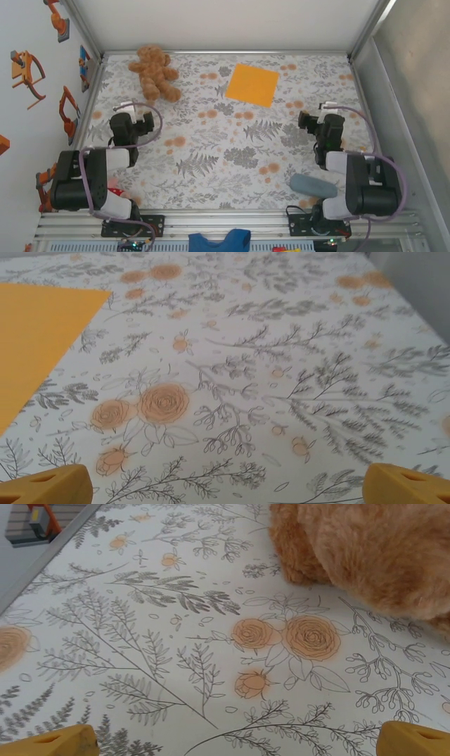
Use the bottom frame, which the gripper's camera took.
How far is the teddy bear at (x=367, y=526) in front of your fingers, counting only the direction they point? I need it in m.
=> Approximately 0.050m.
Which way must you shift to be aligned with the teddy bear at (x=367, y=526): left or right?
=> Right.
